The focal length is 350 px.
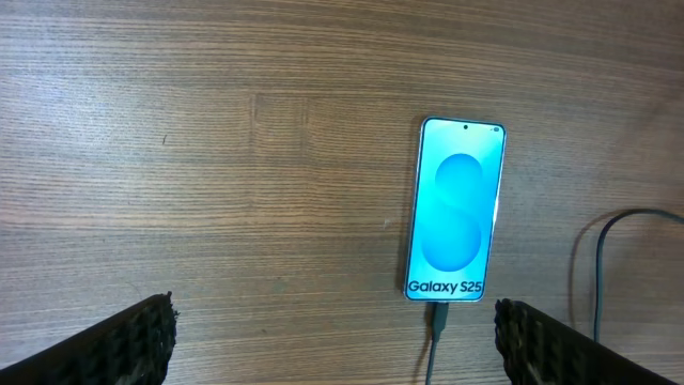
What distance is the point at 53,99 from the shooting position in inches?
8.68

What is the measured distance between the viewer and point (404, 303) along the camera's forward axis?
0.285 m

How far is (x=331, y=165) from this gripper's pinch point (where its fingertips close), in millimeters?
173

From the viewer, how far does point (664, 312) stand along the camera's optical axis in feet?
1.112

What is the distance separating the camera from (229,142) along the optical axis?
24.4 centimetres

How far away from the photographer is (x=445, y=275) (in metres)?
0.278

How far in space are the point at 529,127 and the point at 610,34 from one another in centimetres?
10.5

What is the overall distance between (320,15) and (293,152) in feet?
0.322

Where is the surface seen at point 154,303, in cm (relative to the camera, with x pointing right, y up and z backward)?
(-4.7, -2.7, -8.6)

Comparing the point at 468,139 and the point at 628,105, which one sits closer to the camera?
the point at 468,139

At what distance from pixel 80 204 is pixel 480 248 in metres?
0.295

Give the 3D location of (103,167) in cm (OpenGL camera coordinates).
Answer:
(-16.1, 1.8, -23.1)

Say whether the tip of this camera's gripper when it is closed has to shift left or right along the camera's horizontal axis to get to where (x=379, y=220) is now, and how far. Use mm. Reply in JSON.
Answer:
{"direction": "right", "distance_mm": 30}

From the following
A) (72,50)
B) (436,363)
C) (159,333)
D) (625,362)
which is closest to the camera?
(625,362)

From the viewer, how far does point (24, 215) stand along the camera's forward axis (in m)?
0.226

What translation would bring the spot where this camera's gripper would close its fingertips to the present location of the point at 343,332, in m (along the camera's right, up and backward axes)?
(0.002, -0.077, -0.183)

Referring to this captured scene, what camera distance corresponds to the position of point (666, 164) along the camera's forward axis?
0.315 m

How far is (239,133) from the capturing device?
24.4 centimetres

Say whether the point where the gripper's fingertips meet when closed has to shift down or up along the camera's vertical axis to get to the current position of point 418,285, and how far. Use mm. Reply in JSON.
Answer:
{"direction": "down", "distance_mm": 39}

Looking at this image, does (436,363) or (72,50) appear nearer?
(72,50)

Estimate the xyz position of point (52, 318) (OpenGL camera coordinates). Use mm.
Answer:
(-201, -86, -238)

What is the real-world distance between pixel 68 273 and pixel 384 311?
231 millimetres

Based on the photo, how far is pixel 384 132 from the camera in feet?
0.862

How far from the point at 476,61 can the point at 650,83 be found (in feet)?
0.553

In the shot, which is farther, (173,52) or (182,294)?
(182,294)

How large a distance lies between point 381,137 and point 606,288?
26.2 cm

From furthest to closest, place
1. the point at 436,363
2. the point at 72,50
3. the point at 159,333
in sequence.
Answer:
1. the point at 436,363
2. the point at 72,50
3. the point at 159,333
